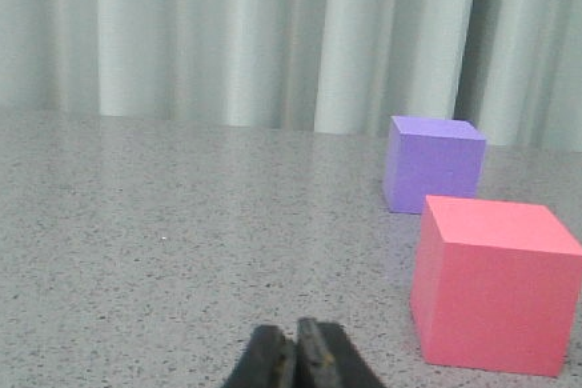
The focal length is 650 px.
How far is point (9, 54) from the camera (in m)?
0.686
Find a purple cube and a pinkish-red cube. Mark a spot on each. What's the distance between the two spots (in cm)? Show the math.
Purple cube: pixel (433, 154), depth ~ 46.6 cm
Pinkish-red cube: pixel (498, 268), depth ~ 27.6 cm
Difference in the image plane ~ 6.8 cm
Depth difference = 46.6 - 27.6 = 19.0 cm
Total distance = sqrt(difference in the image plane**2 + depth difference**2) = sqrt(6.8**2 + 19.0**2) = 20.2 cm
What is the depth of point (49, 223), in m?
0.413
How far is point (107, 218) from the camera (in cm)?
42.9
